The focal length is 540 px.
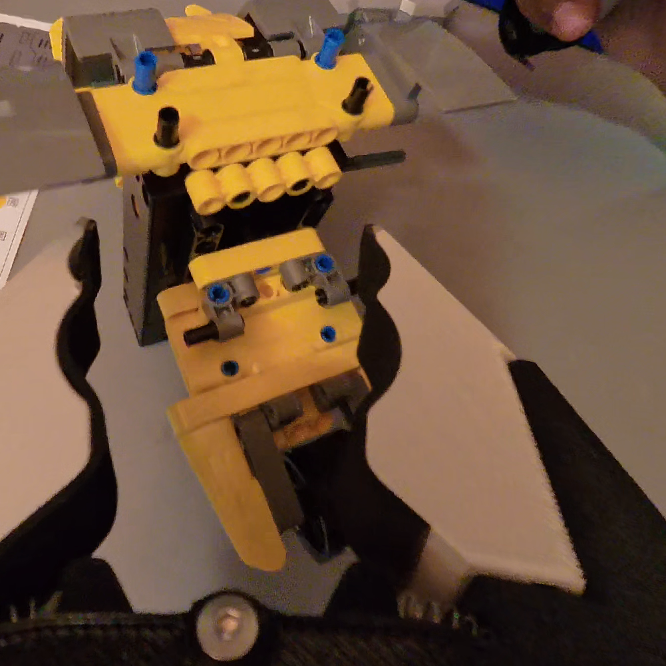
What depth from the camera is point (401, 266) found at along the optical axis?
11.9 centimetres

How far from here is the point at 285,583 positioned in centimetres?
20.1

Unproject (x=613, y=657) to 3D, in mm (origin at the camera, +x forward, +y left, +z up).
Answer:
(63, -26, -32)

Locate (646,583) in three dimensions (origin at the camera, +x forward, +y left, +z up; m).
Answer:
(0.070, -0.033, -0.027)

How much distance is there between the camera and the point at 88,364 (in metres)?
0.094

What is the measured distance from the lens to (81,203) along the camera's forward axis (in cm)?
22.7

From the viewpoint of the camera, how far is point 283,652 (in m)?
0.053

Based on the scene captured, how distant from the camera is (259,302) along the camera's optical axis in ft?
0.493

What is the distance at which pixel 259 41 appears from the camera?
132 millimetres

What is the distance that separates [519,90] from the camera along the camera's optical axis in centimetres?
34.3

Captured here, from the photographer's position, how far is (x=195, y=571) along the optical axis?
192mm
